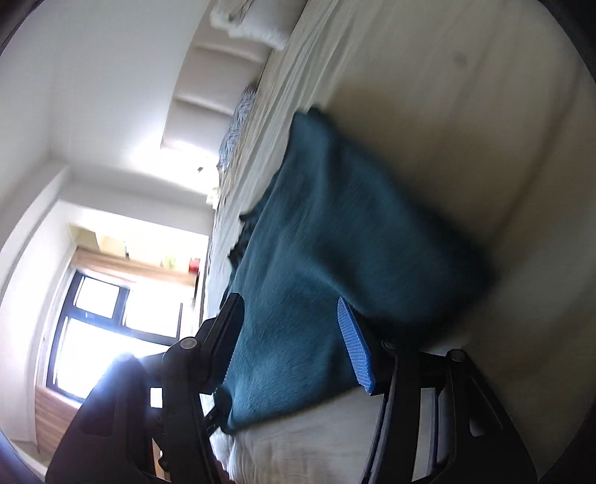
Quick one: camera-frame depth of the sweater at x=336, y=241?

15 cm

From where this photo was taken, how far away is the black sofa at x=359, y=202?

black sofa not found

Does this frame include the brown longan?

no

